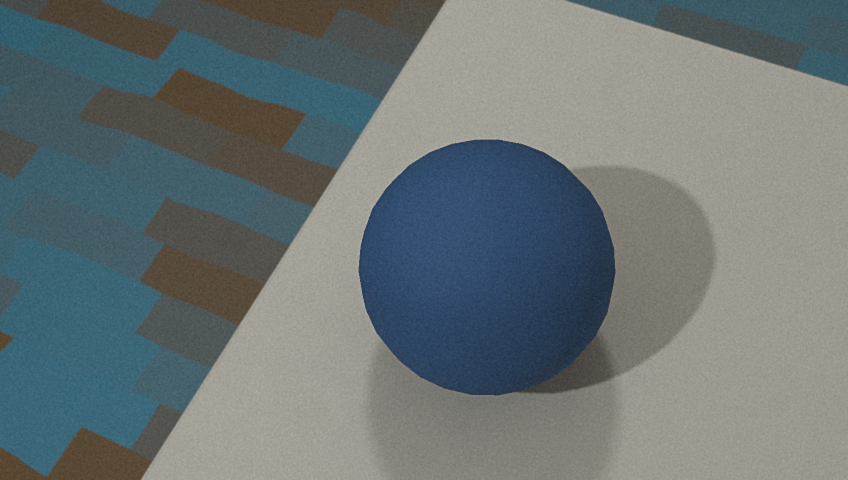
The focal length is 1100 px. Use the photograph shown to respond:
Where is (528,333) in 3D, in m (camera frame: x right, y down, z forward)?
(0.025, 0.022, 0.259)

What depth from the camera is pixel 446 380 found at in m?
0.273

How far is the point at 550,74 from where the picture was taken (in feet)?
1.194

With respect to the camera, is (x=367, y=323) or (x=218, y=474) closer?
(x=218, y=474)

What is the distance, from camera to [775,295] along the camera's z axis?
0.315m

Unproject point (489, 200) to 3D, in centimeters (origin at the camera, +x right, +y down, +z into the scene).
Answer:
(1.5, -0.9, 25.8)

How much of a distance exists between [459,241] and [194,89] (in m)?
1.233

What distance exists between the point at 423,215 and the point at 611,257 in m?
0.050

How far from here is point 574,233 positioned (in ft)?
0.859

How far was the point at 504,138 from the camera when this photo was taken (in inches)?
13.82

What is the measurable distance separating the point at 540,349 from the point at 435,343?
0.025 metres

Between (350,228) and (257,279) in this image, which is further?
(257,279)

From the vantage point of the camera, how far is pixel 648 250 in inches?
12.83

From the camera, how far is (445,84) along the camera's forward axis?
0.364 metres

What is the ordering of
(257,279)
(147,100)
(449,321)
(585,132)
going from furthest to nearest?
(147,100) > (257,279) > (585,132) > (449,321)

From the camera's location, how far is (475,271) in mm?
254

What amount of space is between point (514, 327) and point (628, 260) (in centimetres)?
7.9
